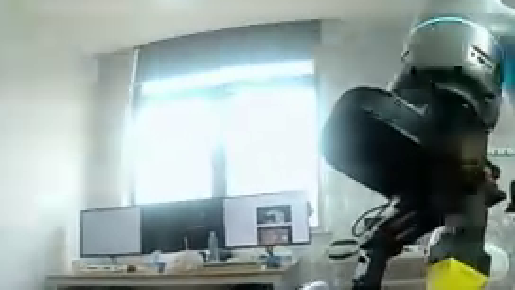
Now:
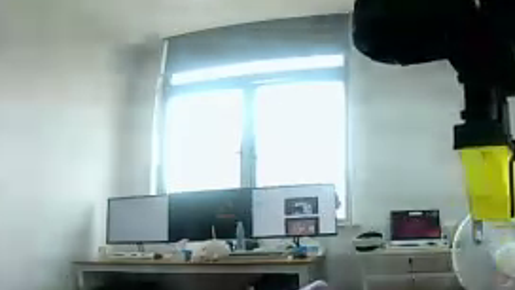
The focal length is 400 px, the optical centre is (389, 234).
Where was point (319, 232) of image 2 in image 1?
[292, 240]
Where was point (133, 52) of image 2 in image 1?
[103, 61]
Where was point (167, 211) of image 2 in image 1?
[140, 222]
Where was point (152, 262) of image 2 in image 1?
[125, 275]
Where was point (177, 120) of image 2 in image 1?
[148, 130]
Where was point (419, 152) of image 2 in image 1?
hidden
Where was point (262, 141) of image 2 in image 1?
[232, 150]
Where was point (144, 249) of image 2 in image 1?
[117, 261]
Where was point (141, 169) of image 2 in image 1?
[112, 181]
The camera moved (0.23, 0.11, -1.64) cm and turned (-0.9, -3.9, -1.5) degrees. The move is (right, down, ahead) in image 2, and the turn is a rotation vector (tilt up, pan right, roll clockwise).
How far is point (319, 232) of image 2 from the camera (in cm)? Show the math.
Same point in image 1: (292, 240)
Lens distortion: small
Corrected for the turn = (292, 240) rotated by (0.9, 3.9, 1.5) degrees = (320, 232)
Shift in x = 320 − 319 = 1 px, too small to triangulate
Depth ≈ 256.7 cm
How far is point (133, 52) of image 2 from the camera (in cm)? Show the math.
Same point in image 1: (103, 61)
Lens distortion: too large to triangulate
Depth ≈ 273.0 cm
